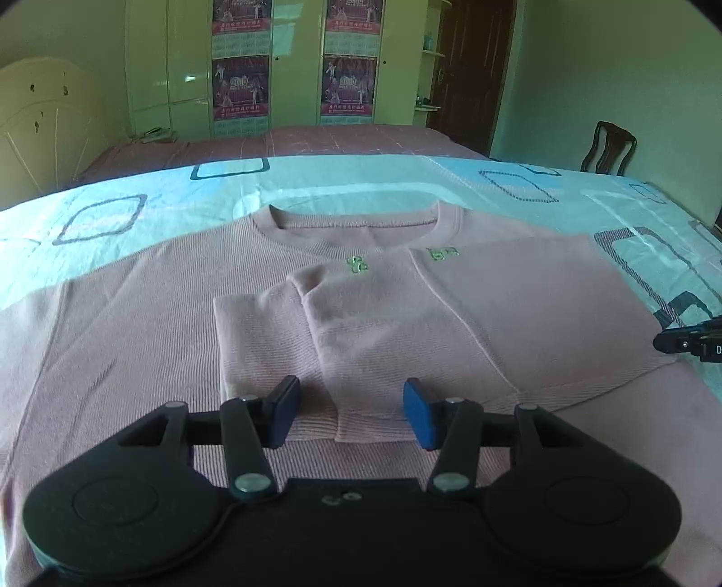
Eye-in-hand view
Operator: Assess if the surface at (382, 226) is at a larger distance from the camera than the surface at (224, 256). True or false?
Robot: True
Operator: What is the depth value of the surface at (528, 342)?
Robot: Somewhere near 0.197 meters.
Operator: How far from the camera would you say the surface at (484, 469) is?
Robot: Roughly 0.133 meters from the viewpoint.
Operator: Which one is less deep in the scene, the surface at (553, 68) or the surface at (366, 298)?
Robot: The surface at (366, 298) is the nearer one.
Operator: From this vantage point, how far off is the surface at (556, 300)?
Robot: About 0.233 meters from the camera.
